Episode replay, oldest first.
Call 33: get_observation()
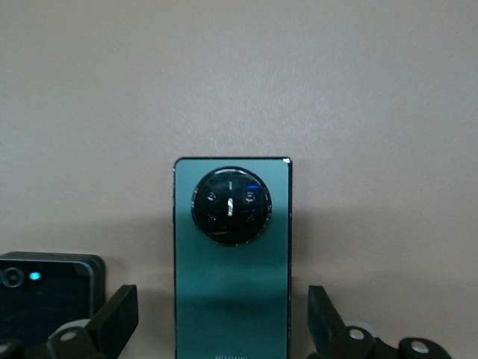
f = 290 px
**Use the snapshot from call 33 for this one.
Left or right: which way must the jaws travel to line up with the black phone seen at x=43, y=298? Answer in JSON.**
{"result": "left"}

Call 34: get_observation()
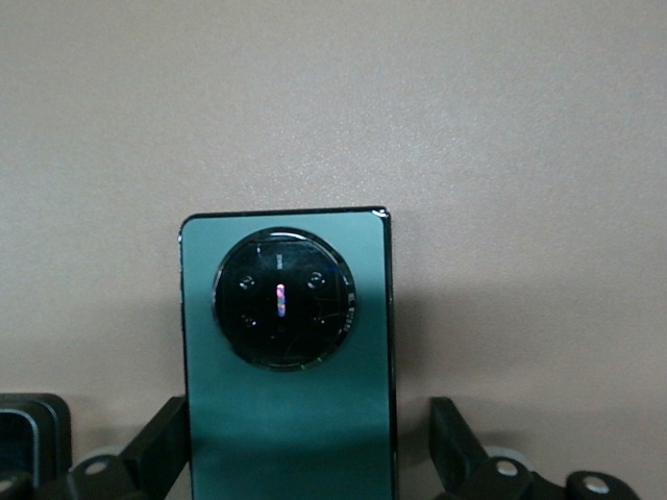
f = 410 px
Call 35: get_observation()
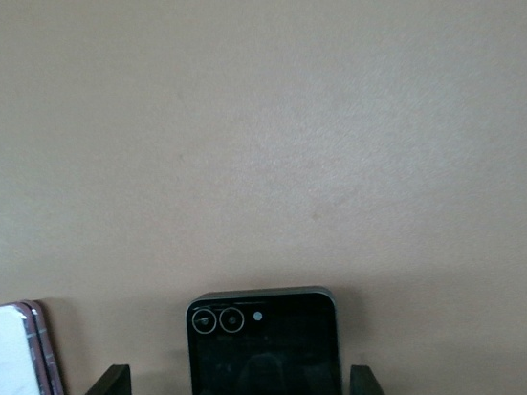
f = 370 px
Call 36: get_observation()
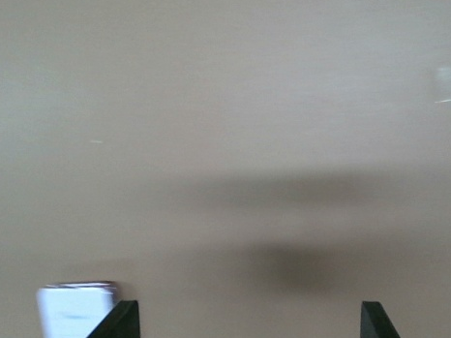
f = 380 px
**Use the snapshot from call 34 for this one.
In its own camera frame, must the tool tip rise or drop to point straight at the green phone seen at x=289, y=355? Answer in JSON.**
{"result": "up"}

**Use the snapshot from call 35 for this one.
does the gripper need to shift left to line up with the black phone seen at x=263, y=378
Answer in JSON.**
{"result": false}

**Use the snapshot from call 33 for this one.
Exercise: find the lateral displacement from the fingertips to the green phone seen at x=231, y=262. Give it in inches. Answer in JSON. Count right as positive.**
{"right_in": 0.2}

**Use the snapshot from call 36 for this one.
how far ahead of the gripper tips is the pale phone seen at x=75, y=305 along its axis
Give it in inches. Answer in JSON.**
{"result_in": 7.4}

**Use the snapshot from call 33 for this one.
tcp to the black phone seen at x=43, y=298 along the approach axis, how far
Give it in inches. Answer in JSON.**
{"result_in": 0.4}

